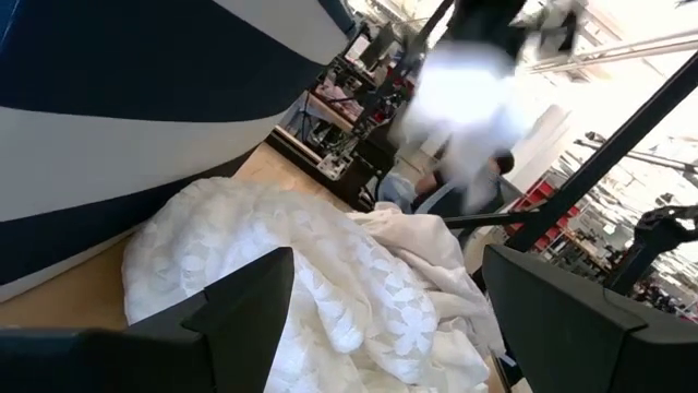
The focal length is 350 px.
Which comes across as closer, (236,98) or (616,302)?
(616,302)

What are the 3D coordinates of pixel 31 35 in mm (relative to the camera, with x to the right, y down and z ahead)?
(-89, -46, 98)

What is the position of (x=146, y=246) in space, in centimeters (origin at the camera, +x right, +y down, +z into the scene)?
(-13.7, 3.1, 23.4)

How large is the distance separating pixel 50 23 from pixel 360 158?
665mm

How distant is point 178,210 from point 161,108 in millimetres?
95

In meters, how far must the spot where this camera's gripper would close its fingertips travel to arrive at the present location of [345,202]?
0.65

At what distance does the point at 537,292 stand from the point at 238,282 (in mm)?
67

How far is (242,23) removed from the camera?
0.16 metres

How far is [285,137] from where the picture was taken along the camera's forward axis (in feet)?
2.70

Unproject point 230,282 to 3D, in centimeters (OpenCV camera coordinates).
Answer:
(-2.7, 1.9, 8.0)

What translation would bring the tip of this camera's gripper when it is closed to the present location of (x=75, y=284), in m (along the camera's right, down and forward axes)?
(-0.210, 0.042, 0.143)

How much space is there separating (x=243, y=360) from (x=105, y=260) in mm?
271

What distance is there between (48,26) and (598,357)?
0.15 meters

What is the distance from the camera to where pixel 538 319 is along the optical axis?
77 millimetres

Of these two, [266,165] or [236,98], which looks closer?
[236,98]

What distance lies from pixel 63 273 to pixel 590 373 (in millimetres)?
313

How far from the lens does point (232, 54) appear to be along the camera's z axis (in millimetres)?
173

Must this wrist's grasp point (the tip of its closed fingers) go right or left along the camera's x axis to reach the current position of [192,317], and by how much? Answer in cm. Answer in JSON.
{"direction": "left", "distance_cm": 3.9}

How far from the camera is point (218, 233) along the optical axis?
229 millimetres

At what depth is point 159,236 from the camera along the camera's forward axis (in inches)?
9.36

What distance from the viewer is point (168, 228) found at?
238 millimetres

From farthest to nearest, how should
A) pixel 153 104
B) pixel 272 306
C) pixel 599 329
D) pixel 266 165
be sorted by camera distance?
pixel 266 165, pixel 153 104, pixel 272 306, pixel 599 329

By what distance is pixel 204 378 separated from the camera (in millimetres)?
60

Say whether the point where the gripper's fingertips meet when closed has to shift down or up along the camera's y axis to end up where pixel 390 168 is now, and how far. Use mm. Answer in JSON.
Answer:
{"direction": "up", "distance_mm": 83}

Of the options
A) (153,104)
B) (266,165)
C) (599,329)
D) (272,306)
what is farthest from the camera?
(266,165)

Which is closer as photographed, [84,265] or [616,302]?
[616,302]

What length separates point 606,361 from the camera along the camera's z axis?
5.9 centimetres
